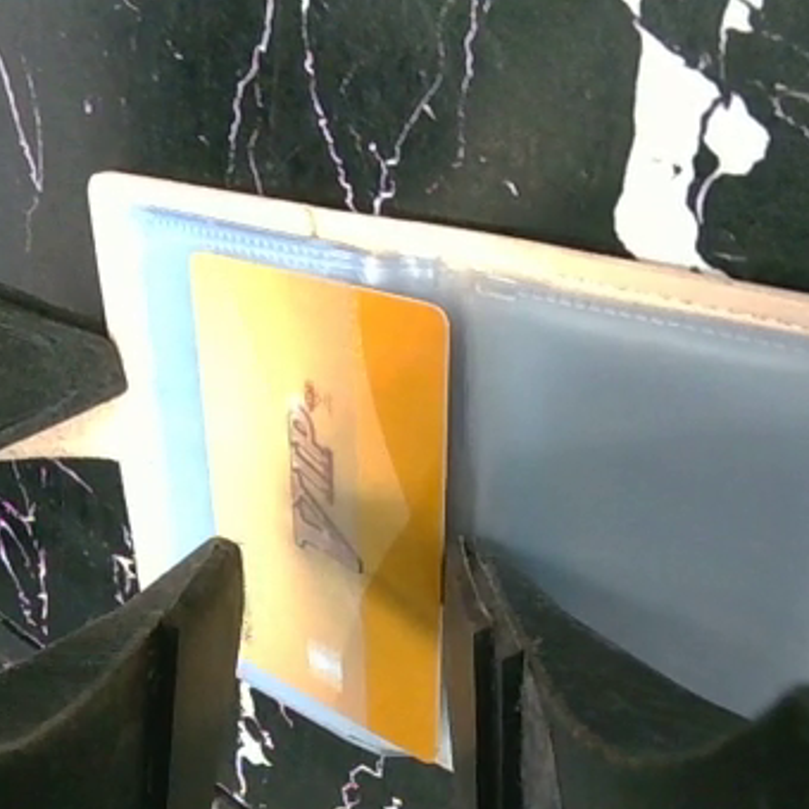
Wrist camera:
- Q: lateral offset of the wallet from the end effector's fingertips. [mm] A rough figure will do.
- From here, 55 mm right.
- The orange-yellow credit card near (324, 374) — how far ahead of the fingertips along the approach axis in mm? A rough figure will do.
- Estimated 27 mm.
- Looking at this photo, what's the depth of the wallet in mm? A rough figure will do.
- Somewhere near 116 mm.
